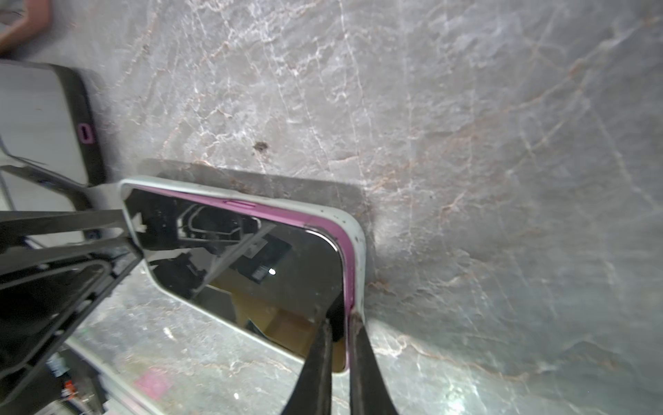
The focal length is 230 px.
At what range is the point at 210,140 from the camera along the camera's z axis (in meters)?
0.116

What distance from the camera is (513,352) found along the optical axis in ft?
0.267

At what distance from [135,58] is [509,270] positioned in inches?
7.55

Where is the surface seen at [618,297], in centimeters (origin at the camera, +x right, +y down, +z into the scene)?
(7.8, 2.6, 6.6)

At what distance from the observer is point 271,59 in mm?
91

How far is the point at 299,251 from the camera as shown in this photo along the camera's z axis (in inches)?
3.55

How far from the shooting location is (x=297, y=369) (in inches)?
5.31

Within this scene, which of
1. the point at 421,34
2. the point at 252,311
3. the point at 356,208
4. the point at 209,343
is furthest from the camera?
the point at 209,343

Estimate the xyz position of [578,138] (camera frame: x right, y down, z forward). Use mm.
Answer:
(62, -15, 61)

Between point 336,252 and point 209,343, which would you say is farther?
point 209,343

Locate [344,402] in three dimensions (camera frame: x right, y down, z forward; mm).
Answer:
(2, 101, 125)

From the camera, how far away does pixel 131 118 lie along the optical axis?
0.138m

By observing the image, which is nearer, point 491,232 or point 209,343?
point 491,232

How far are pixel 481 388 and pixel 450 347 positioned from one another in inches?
0.72

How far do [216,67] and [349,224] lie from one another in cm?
8.7

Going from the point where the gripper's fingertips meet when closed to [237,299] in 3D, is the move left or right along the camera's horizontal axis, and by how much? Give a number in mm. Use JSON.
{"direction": "left", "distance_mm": 51}

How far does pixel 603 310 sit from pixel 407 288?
0.055m

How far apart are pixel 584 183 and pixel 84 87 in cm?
25.2

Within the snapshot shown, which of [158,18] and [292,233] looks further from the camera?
[158,18]

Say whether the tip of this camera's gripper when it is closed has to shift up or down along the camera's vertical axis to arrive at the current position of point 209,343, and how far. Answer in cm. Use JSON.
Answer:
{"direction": "down", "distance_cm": 4.8}

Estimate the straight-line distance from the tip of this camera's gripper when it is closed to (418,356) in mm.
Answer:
35

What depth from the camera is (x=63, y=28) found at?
143 mm

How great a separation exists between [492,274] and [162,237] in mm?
161

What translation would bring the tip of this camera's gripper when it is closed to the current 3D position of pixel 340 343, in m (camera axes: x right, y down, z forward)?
(0.001, 0.005, 0.001)

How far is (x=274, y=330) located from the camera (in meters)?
0.113

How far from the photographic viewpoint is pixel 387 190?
8.5cm

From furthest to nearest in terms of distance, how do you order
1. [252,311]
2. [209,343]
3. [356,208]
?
[209,343], [252,311], [356,208]
